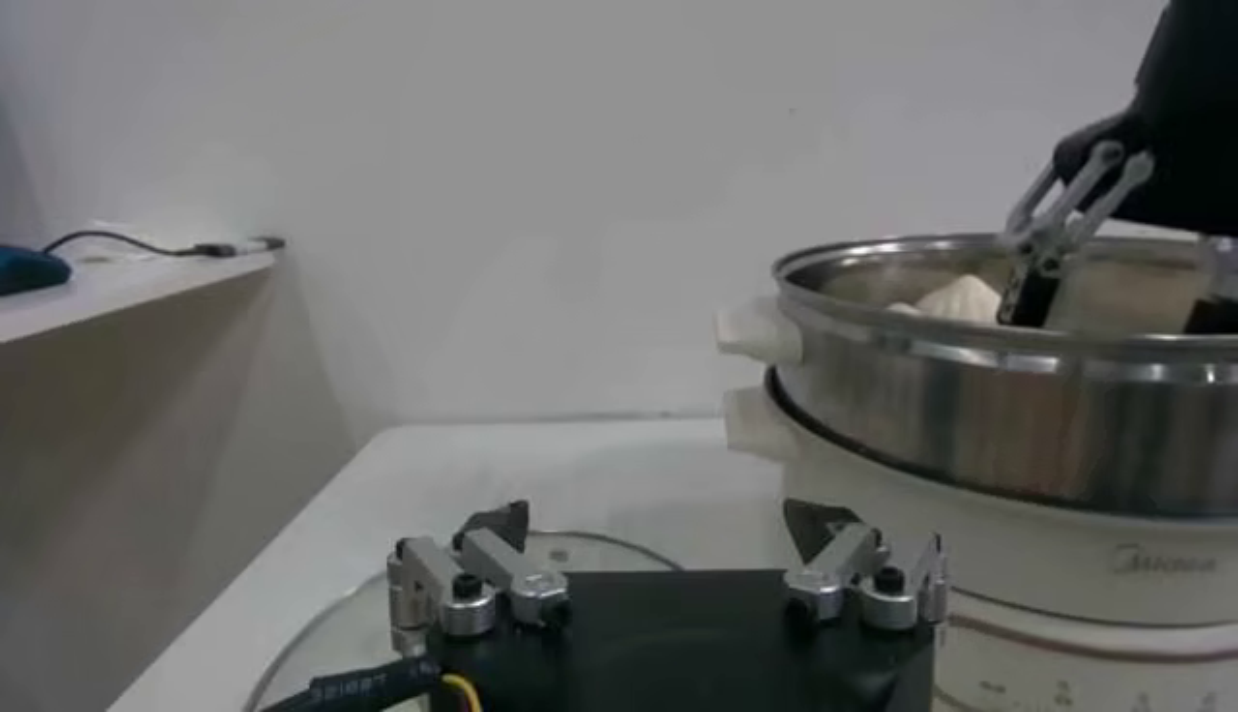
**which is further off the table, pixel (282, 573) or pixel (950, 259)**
pixel (950, 259)

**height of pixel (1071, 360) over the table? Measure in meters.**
0.211 m

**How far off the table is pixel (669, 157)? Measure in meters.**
0.282 m

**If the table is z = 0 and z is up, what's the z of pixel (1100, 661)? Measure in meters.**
0.078 m

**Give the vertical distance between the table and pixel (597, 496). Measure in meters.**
0.000 m

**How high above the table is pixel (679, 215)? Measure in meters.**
0.224 m

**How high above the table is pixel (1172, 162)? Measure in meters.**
0.279 m

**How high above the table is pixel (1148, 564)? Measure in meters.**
0.127 m

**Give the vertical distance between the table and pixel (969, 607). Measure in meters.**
0.087 m

